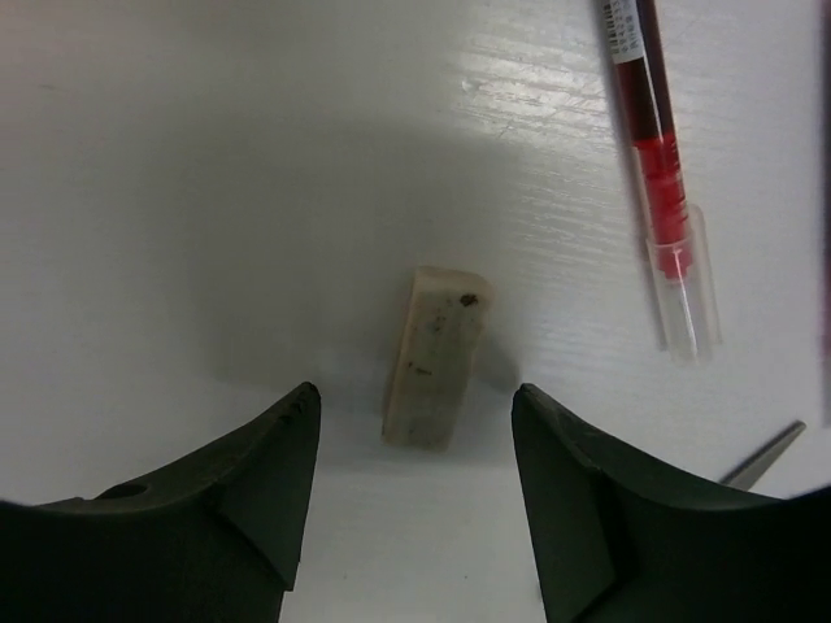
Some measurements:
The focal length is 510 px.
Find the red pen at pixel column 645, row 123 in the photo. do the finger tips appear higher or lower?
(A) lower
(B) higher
(A) lower
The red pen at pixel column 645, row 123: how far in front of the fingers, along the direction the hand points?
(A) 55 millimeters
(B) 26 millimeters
(B) 26 millimeters
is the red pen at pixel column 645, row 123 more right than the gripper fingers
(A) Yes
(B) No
(A) Yes
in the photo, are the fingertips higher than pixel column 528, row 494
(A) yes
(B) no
(A) yes
